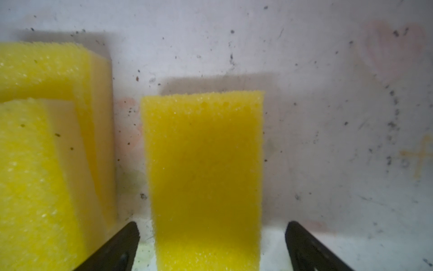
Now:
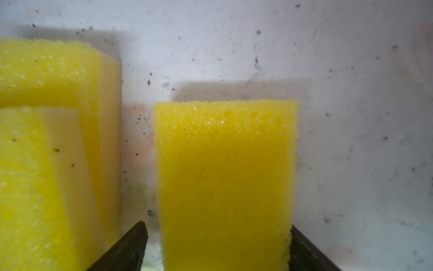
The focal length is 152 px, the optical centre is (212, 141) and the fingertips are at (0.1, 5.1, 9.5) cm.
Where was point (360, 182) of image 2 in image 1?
[326, 163]
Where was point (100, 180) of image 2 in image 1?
[96, 164]
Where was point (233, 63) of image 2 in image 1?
[211, 60]
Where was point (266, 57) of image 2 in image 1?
[240, 53]
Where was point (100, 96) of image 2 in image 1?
[92, 90]
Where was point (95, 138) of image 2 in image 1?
[90, 127]
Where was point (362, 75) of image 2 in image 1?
[323, 68]
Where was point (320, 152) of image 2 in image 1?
[290, 137]
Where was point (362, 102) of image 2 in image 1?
[325, 92]
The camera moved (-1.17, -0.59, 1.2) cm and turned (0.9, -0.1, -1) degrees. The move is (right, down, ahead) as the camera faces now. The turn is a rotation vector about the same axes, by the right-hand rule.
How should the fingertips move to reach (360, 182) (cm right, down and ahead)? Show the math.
Same point in image 1: (326, 163)
Lens distortion: small
Corrected for the turn = (326, 163) rotated by (-0.9, 0.1, 1) degrees = (326, 167)
Shift in x = 326 - 360 = -34 px
Pixels from centre = 326 - 212 = 114 px
Depth = (focal length * move right - pixels from centre * move ahead) / shift = (152 * (-1.17) - 114 * 1.2) / (-34) = (-177.84 - 136.8) / (-34) = -314.64 / (-34) = 9.3 cm
Right of the camera ≈ 9.1 cm
Down from the camera ≈ 2.3 cm
From the fingertips = (right, down, depth) - fingertips = (9.1, 2.3, 9.3) - (0.1, 5.1, 9.5) = (9.0, -2.8, -0.2) cm
If I closed now, would that point be between the fingertips? no
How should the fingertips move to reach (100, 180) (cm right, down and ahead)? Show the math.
Same point in image 1: (96, 164)
Lens distortion: small
Corrected for the turn = (96, 164) rotated by (-0.9, 0.1, 1) degrees = (96, 164)
Shift in y = 164 - 180 = -16 px
Pixels from centre = 164 - 141 = 23 px
Depth = (focal length * move down - pixels from centre * move ahead) / shift = (152 * (-0.59) - 23 * 1.2) / (-16) = (-89.68 - 27.6) / (-16) = -117.28 / (-16) = 7.3 cm
Right of the camera ≈ -5.4 cm
Down from the camera ≈ 1.7 cm
From the fingertips = (right, down, depth) - fingertips = (-5.4, 1.7, 7.3) - (0.1, 5.1, 9.5) = (-5.5, -3.4, -2.2) cm
If I closed now, would that point be between the fingertips? no
